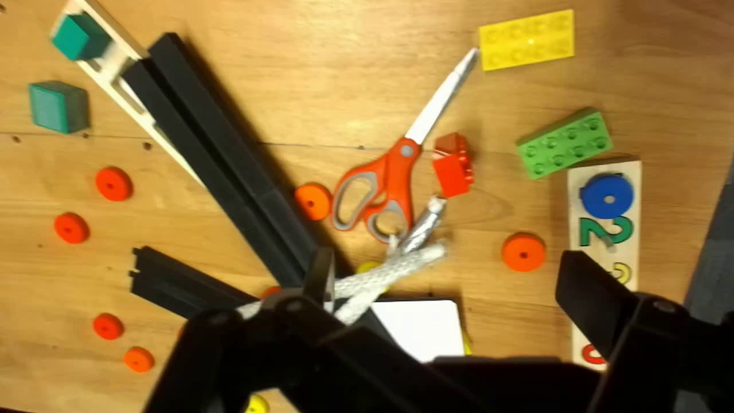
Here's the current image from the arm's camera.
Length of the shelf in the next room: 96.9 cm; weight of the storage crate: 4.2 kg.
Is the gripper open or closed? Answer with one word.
Open
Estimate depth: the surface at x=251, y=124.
0.399 meters.
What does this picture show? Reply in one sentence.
A wooden surface seen from above is scattered with orange-handled scissors, toy bricks, colored discs, long black pieces and other small items, with a black gripper at the bottom edge.
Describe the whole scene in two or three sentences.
Many small objects are spread over a wooden surface, including scissors with orange handles, yellow, green and red toy bricks, teal blocks and a number of orange discs. Long black pieces lie on the left over a pale wooden frame, and a wooden strip with colored numbers is on the right. The dark fingers of a gripper reach in from the bottom.
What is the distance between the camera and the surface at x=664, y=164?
0.344 meters.
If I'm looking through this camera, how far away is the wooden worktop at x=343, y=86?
0.367 meters.
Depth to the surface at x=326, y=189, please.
0.411 meters.
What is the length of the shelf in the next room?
The shelf in the next room is 96.9 cm long.
